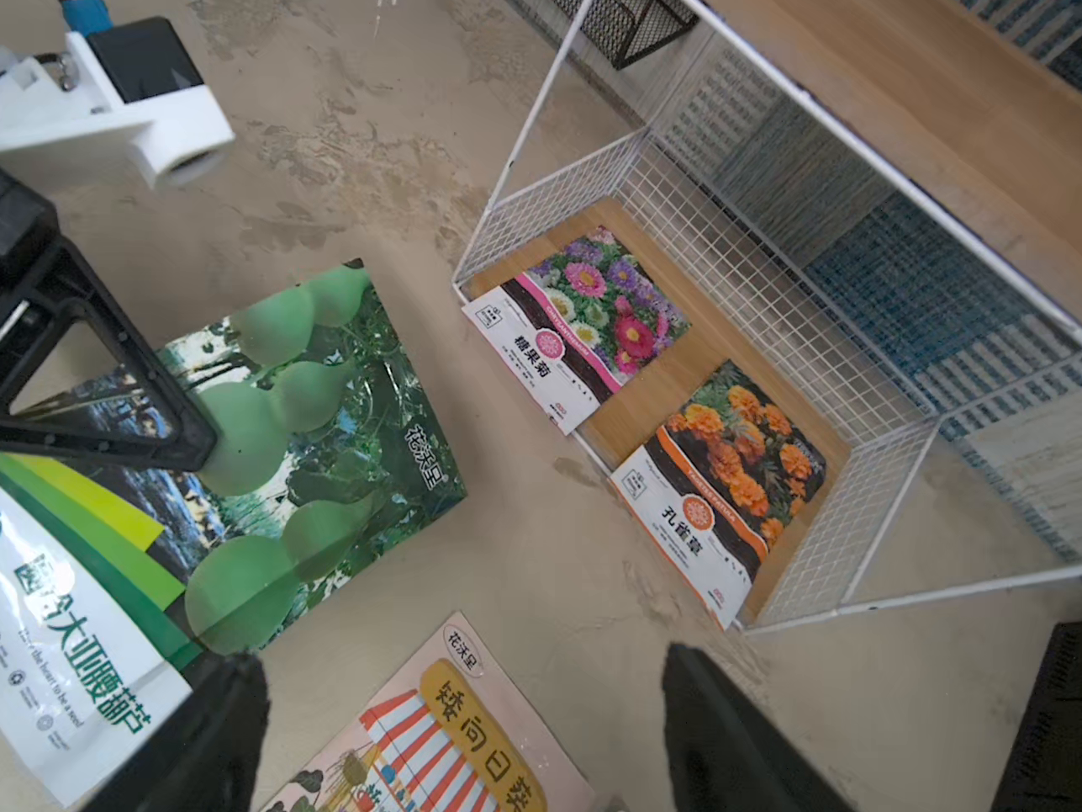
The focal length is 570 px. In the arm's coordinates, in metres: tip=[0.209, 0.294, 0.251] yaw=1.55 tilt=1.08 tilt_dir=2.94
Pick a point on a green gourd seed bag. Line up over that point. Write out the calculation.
Green gourd seed bag: at (277, 423)
Where the gripper would land: (317, 740)
Gap right in the image ~ -0.043 m
Gap up in the image ~ 0.093 m
Image right, in the arm's axes = (cos(yaw), sin(yaw)) = (cos(1.55), sin(1.55)) = (0.021, 1.000)
Image up, in the arm's axes = (-sin(yaw), cos(yaw)) = (-1.000, 0.021)
Move = gap right * image right + gap up * image up = -0.043 * (0.021, 1.000) + 0.093 * (-1.000, 0.021) = (-0.094, -0.041) m
New position = tip + move = (0.209, 0.294) + (-0.094, -0.041) = (0.115, 0.253) m
Length of the move = sqrt((-0.094)**2 + (-0.041)**2) = 0.103 m
Lined up to begin with (within 0.02 m)? 0.103 >= 0.02, so no
